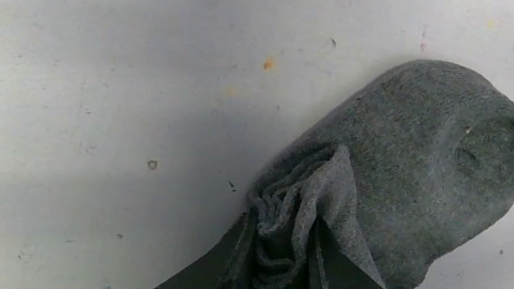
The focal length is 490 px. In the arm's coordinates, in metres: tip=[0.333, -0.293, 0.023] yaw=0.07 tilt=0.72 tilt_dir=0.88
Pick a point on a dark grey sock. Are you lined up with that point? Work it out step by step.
Dark grey sock: pixel (418, 164)
Going straight down, the gripper lands at: (268, 210)
Error right in the picture ≈ 0.054 m
Error up in the picture ≈ 0.010 m
Picture right, in the arm's axes = (cos(yaw), sin(yaw)) = (cos(0.07), sin(0.07)) = (0.998, 0.070)
Picture up, in the arm's axes = (-sin(yaw), cos(yaw)) = (-0.070, 0.998)
Move = error right × picture right + error up × picture up = 0.054 × (0.998, 0.070) + 0.010 × (-0.070, 0.998) = (0.053, 0.014) m
Goal = tip + move = (0.333, -0.293) + (0.053, 0.014) = (0.386, -0.279) m
Length of the move = √(0.053² + 0.014²) = 0.055 m
Lined up (within 0.02 m)? 0.055 ≥ 0.02, so no
